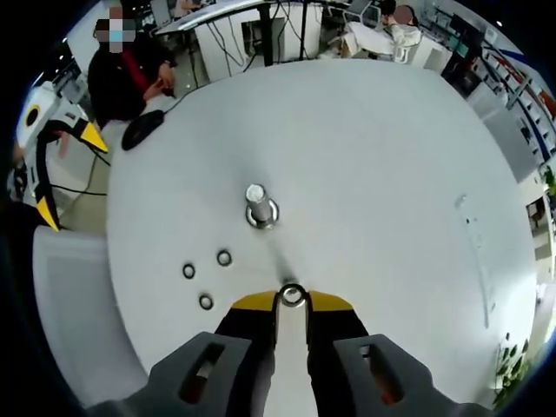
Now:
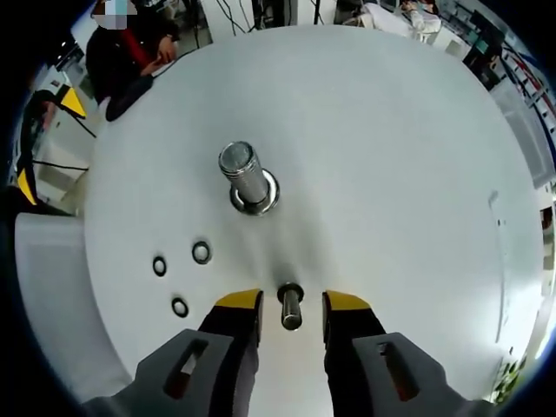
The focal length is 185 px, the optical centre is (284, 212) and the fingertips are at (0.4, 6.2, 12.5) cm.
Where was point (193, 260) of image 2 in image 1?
[218, 263]
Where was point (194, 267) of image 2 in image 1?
[218, 269]
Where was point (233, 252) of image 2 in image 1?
[250, 257]
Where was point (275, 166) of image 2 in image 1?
[274, 189]
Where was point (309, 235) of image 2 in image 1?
[306, 245]
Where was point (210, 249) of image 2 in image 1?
[231, 255]
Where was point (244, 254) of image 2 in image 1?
[257, 258]
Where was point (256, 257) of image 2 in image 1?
[267, 260]
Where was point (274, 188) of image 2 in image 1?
[275, 210]
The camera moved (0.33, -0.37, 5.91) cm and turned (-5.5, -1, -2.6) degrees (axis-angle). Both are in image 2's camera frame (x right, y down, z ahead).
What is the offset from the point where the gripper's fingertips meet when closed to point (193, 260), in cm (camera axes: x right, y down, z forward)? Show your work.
Match in image 1: (218, 263)
Lens distortion: too large to triangulate
Estimated depth ≈ 13.5 cm
Right of the camera ≈ -7.5 cm
Down from the camera ≈ 3.9 cm
Offset = (right, down, depth) - fingertips = (-7.5, 3.9, 13.5) - (0.4, 6.2, 12.5) = (-7.9, -2.3, 1.0) cm
Would closing now pinch that exact spot? no
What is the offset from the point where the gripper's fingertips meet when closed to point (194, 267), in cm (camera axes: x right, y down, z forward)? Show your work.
Match in image 1: (218, 269)
Lens distortion: too large to triangulate
Estimated depth ≈ 13.4 cm
Right of the camera ≈ -7.4 cm
Down from the camera ≈ 4.5 cm
Offset = (right, down, depth) - fingertips = (-7.4, 4.5, 13.4) - (0.4, 6.2, 12.5) = (-7.8, -1.7, 0.9) cm
Would closing now pinch that exact spot? no
